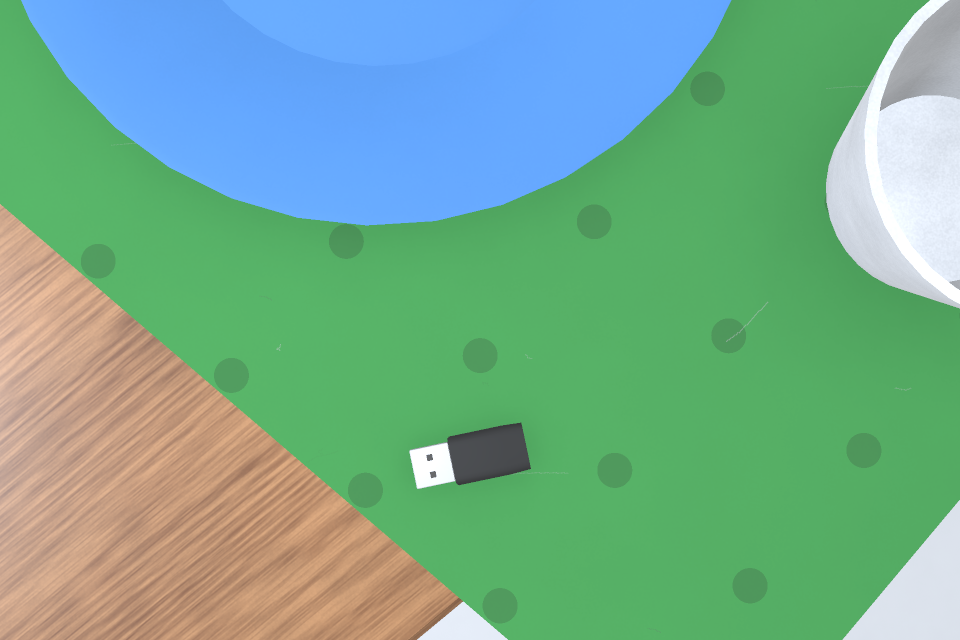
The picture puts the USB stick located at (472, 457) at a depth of 427 mm.
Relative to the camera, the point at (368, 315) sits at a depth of 436 mm.
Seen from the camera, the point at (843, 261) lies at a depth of 436 mm.
